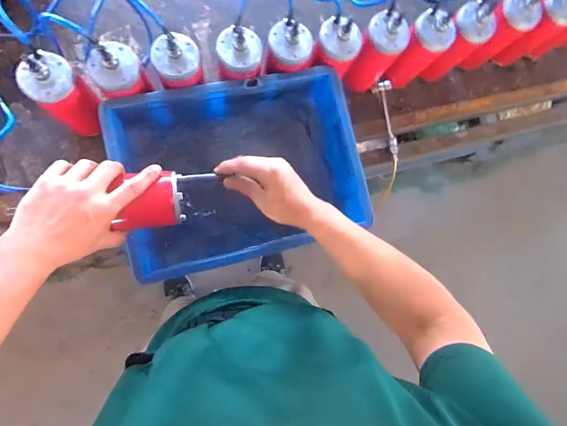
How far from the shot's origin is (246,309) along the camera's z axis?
1.638 feet

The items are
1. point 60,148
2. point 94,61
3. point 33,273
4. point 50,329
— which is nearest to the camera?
point 33,273

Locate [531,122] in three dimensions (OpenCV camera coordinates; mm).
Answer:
(840, -305, 1136)

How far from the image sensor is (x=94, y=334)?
1.226 meters

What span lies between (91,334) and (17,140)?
841mm

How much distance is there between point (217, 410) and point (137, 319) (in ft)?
3.642

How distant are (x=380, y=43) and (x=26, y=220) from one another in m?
0.581

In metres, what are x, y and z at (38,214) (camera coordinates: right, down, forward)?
(-0.274, 0.002, 0.383)

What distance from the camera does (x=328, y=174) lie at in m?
0.644

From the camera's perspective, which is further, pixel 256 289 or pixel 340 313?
pixel 340 313

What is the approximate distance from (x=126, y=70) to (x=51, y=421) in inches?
51.07

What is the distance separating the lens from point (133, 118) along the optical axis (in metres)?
0.570

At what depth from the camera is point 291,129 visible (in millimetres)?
648

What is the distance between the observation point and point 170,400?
0.322 m

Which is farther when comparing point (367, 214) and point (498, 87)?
point (498, 87)

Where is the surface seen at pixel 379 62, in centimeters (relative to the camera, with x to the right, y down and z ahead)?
(19.1, -29.9, 67.5)

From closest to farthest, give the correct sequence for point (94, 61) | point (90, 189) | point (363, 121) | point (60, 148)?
point (90, 189)
point (94, 61)
point (60, 148)
point (363, 121)

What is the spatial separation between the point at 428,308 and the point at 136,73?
0.537m

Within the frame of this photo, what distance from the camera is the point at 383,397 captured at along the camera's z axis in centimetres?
27.9

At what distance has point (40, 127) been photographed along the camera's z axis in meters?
0.646

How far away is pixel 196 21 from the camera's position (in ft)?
2.312

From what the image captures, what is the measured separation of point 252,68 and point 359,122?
29.1 cm

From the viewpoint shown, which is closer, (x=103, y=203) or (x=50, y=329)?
(x=103, y=203)
